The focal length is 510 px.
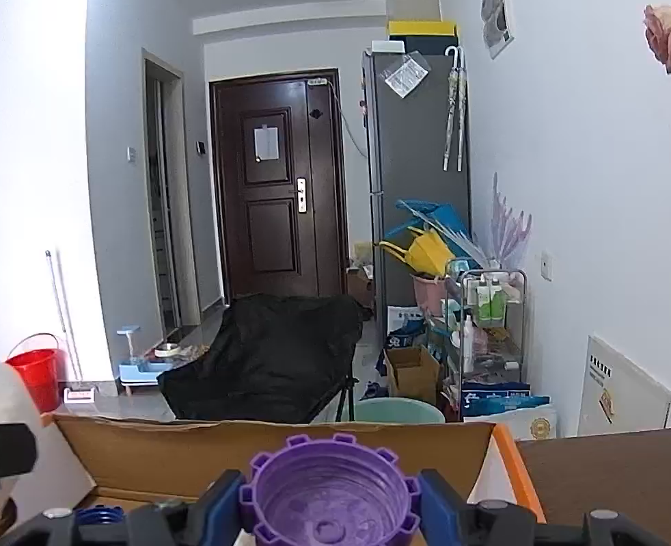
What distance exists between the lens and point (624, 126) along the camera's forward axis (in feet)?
3.333

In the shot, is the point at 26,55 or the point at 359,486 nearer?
the point at 359,486

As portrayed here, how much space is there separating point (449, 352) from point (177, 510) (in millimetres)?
2010

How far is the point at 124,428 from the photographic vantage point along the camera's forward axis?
0.325 m

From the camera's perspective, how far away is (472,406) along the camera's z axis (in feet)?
5.297

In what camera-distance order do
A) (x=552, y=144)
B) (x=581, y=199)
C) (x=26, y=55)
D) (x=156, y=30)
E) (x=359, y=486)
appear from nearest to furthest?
(x=359, y=486), (x=581, y=199), (x=552, y=144), (x=26, y=55), (x=156, y=30)

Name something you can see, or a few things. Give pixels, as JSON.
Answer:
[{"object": "blue ring-shaped cap", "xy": [100, 514]}, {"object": "open cardboard box", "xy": [275, 441]}]

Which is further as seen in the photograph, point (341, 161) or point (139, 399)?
point (341, 161)

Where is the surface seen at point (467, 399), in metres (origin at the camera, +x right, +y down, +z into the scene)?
(0.456, 0.426, 1.679)

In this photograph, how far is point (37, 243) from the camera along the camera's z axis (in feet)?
7.948

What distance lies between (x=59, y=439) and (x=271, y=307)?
1.294m

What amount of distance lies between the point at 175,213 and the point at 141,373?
5.427 feet

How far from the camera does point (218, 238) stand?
4621 mm

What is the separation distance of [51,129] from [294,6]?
99.99 inches

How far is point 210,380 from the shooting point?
4.859ft

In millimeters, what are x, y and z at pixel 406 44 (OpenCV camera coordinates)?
(410, -1358, 2764)

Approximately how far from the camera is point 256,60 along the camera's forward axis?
4311 mm

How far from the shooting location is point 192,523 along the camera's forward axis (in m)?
0.090
